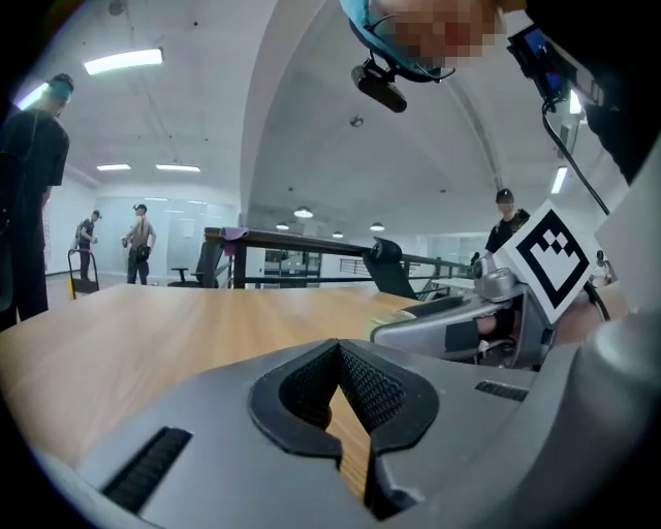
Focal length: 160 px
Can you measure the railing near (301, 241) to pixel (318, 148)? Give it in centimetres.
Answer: 324.8 cm
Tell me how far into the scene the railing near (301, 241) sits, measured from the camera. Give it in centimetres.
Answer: 87.2 cm
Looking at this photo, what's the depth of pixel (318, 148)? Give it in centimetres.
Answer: 301.2 cm
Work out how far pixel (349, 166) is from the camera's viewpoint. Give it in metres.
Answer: 3.591 m
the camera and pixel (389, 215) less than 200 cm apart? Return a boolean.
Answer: False
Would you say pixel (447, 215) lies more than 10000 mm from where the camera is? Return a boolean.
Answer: False
